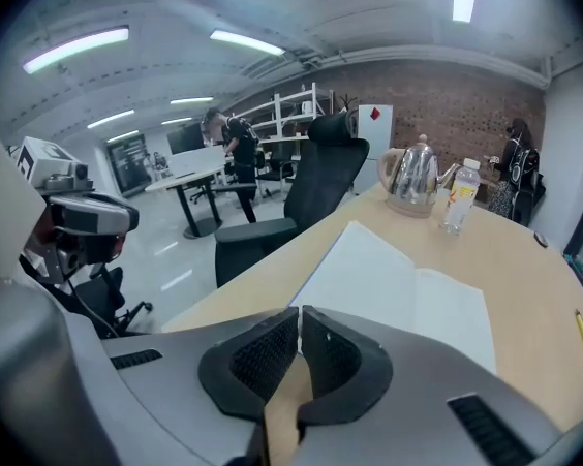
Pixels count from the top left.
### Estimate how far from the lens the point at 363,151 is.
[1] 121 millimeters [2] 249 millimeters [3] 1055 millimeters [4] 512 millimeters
4

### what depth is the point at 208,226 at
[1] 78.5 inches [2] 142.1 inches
1

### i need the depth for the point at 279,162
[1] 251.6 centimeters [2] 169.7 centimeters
1

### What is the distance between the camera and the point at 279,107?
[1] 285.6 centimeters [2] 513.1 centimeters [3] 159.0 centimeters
1

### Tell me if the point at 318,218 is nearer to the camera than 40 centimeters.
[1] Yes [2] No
2

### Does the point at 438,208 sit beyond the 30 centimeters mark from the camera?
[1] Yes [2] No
1

